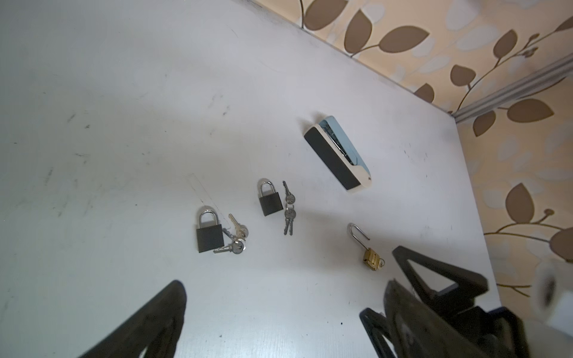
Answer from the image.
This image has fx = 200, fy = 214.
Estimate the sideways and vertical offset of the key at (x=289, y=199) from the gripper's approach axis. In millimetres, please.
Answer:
Shift 10 millimetres right and 92 millimetres down.
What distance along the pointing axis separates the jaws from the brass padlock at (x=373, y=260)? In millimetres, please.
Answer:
It's 204 millimetres.
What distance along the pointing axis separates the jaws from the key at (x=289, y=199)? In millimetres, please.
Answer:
It's 226 millimetres.
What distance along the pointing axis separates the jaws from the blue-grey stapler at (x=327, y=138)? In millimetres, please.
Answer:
It's 292 millimetres.
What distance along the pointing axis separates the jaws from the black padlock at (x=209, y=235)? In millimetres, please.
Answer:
It's 144 millimetres.
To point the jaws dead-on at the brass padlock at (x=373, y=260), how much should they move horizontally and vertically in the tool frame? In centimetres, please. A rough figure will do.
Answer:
Go 17 centimetres right and 20 centimetres down.
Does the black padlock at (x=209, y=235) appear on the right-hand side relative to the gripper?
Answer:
nope
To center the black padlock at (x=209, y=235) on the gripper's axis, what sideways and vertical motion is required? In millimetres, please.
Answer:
Shift 98 millimetres left and 93 millimetres down.
